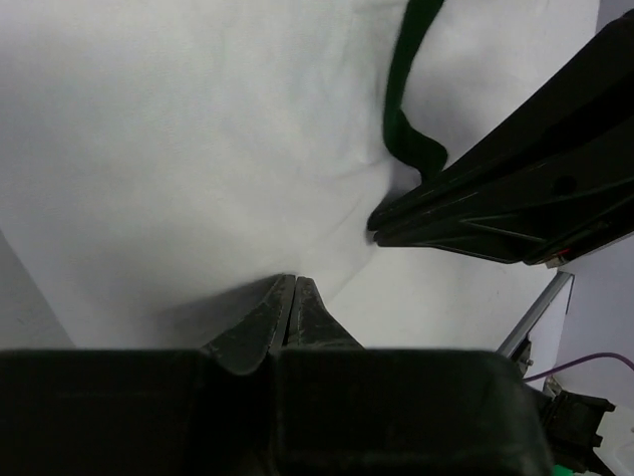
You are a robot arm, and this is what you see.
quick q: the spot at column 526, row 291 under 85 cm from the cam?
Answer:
Yes
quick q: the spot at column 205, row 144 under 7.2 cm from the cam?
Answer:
No
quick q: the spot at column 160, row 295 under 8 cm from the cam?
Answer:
No
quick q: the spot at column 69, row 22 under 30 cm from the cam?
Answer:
Yes
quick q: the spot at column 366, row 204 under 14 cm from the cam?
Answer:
No
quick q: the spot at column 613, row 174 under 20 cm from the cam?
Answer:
Yes
